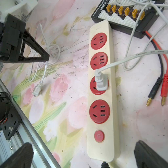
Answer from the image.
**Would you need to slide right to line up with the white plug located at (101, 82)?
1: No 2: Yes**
2

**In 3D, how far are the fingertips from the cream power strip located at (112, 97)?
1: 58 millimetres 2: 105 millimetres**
2

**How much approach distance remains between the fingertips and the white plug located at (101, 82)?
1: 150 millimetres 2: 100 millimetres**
2

